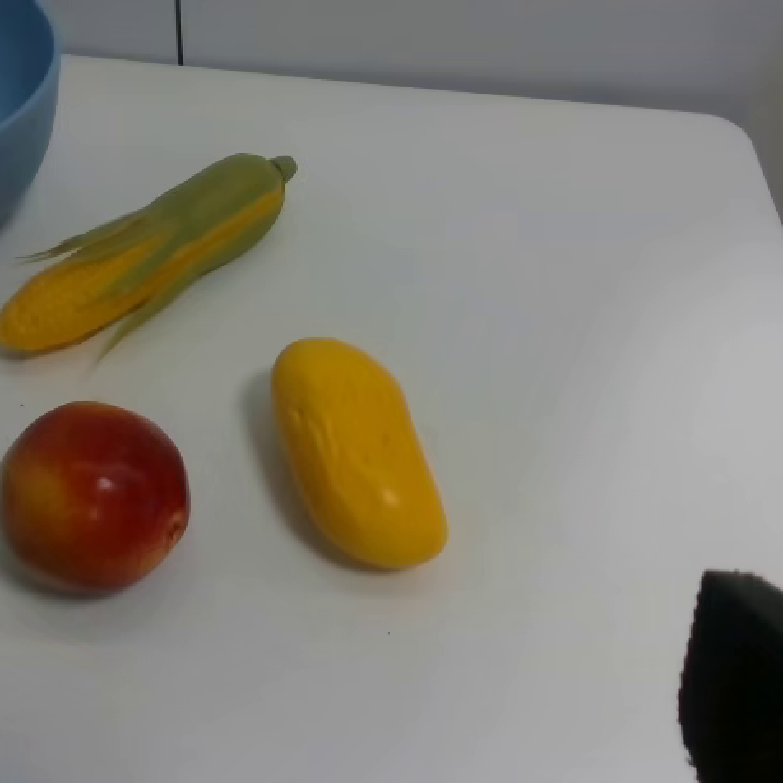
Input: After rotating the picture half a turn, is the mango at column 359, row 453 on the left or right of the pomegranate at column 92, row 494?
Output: left
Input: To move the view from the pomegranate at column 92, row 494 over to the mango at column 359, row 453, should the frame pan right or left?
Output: right
